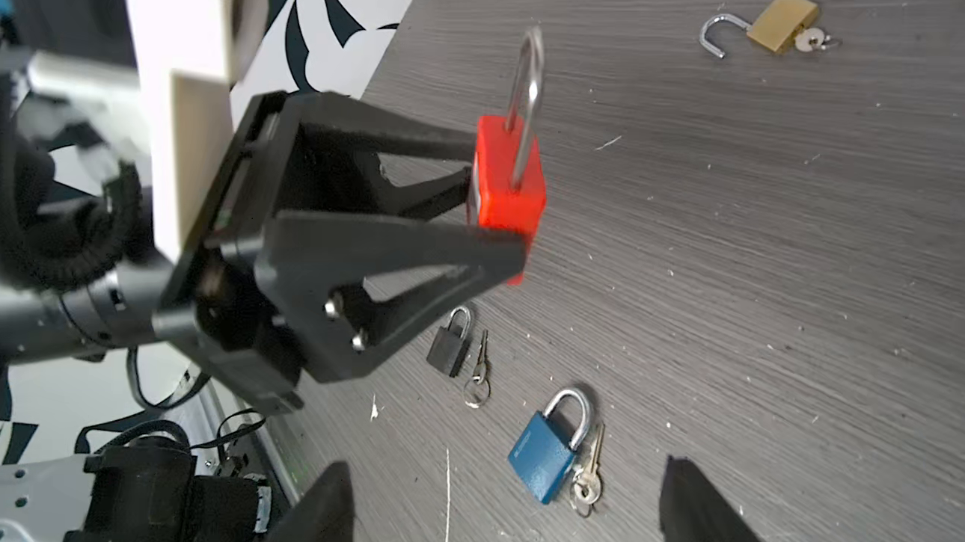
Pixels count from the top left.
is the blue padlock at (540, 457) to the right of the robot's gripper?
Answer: Yes
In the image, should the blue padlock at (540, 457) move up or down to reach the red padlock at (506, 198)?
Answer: Up
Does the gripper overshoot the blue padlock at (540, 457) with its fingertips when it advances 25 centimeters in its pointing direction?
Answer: Yes
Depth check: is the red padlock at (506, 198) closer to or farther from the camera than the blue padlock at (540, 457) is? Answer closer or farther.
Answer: Closer
